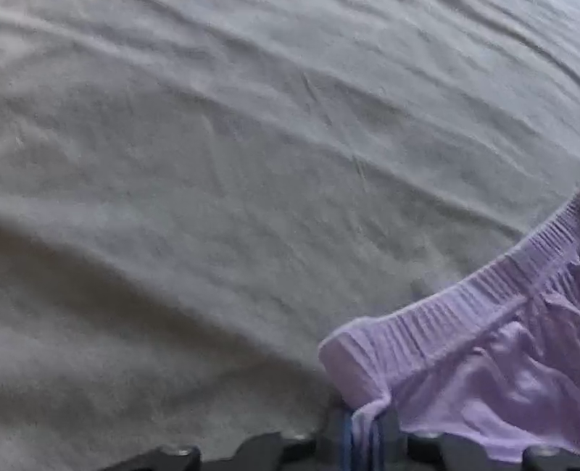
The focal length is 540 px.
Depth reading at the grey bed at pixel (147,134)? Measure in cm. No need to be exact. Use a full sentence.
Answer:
The range from the camera to the grey bed at pixel (147,134) is 21 centimeters.
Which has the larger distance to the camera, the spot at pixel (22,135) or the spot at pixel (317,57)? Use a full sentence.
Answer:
Of the spot at pixel (22,135) and the spot at pixel (317,57), the camera is farther from the spot at pixel (317,57).
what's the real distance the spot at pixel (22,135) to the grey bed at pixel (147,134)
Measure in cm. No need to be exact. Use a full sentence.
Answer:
The actual distance between the spot at pixel (22,135) and the grey bed at pixel (147,134) is close to 5 centimeters.
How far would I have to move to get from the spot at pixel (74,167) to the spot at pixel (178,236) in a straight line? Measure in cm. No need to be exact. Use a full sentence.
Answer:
From the spot at pixel (74,167) to the spot at pixel (178,236) it is 5 centimeters.
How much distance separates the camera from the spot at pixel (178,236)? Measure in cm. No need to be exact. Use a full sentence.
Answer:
From the viewpoint of this photo, the spot at pixel (178,236) is 18 centimeters away.
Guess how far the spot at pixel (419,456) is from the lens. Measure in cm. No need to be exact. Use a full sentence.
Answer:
The distance between the lens and the spot at pixel (419,456) is 10 centimeters.
